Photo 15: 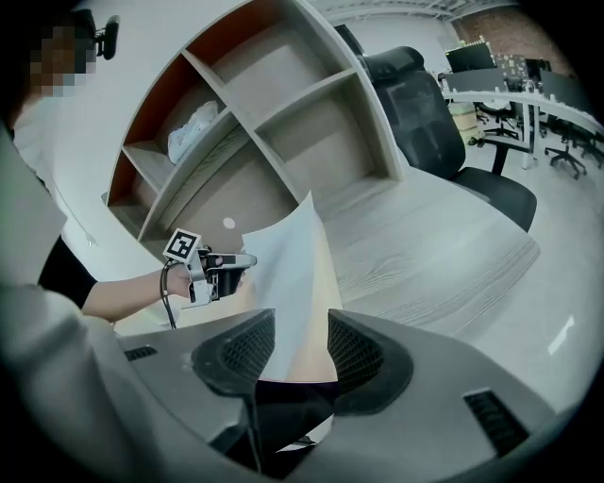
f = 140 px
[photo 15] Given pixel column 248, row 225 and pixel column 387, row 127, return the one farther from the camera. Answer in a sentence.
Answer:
Measured from the camera, the farther of pixel column 248, row 225 and pixel column 387, row 127 is pixel column 248, row 225.
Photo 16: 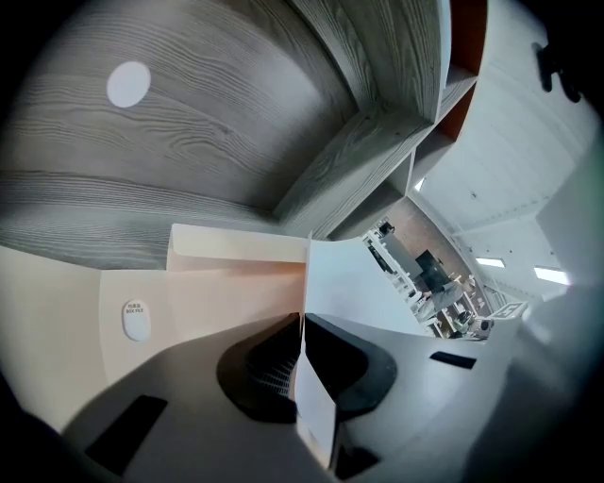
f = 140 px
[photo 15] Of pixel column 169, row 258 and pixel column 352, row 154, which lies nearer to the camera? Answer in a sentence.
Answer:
Looking at pixel column 169, row 258 and pixel column 352, row 154, the camera sits closer to pixel column 169, row 258.
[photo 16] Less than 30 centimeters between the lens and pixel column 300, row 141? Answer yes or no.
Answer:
yes
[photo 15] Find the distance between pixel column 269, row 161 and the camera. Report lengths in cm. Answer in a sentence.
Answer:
Looking through the camera, pixel column 269, row 161 is about 27.7 centimeters away.
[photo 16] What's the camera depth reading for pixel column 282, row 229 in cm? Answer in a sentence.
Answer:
Pixel column 282, row 229 appears at a camera distance of 29.4 centimeters.
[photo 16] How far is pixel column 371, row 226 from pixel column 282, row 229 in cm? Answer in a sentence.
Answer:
The direct distance between pixel column 371, row 226 and pixel column 282, row 229 works out to 29.7 centimeters.
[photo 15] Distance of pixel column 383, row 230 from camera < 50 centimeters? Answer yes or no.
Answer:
yes
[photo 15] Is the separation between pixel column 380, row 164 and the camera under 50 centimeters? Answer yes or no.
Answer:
yes
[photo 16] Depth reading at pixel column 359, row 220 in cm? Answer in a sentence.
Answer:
In camera coordinates, pixel column 359, row 220 has a depth of 45.0 centimeters.
